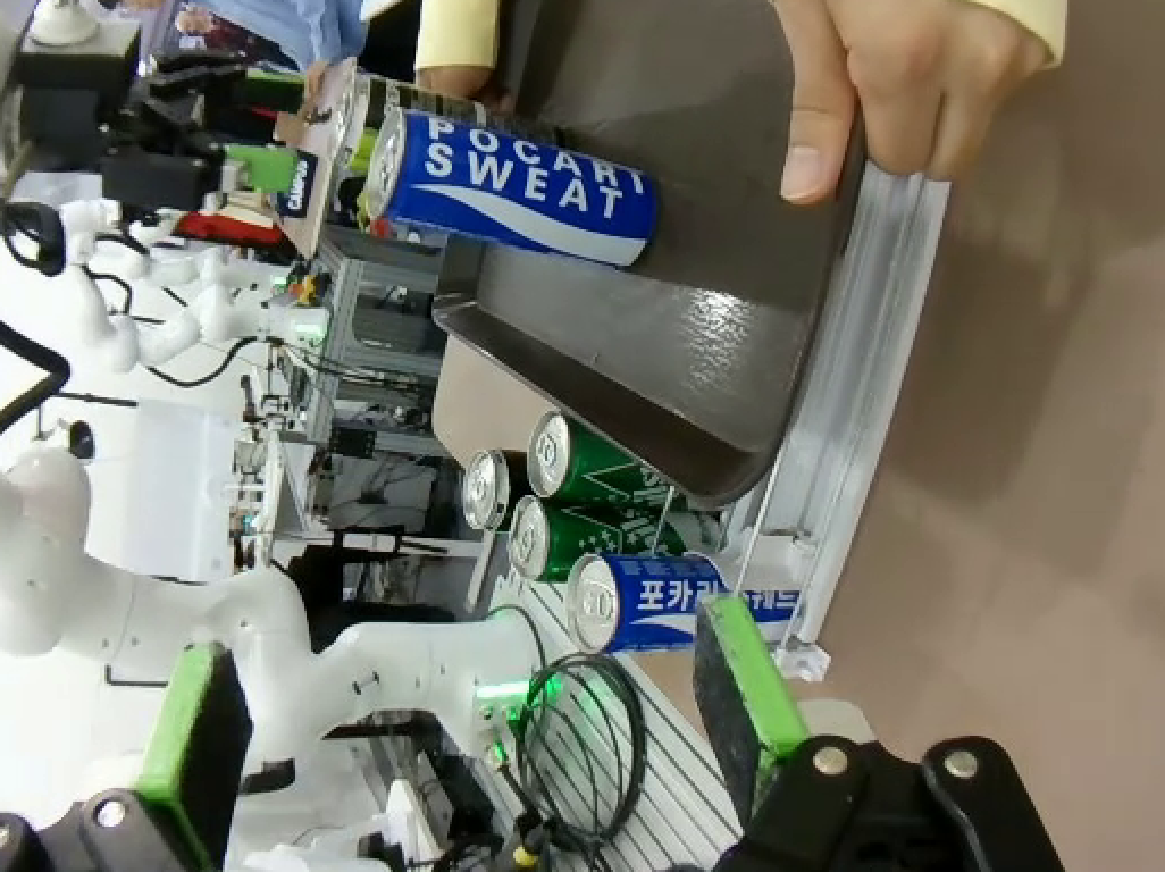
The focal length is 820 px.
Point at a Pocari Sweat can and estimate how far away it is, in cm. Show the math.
Location: (514, 187)
Edge pixels: (503, 243), (524, 138)
Size in pixels = sqrt((524 - 503)**2 + (243 - 138)**2) = 107 px
Real size ~ 5.3 cm
Distance = focal length * real size / size in pixels = 820 * 5.3 / 107 = 40.6 cm
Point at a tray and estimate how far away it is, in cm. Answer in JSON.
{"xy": [705, 325], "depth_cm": 38.2}
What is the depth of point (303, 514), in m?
3.382
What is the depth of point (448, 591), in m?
3.470
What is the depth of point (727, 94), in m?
0.373
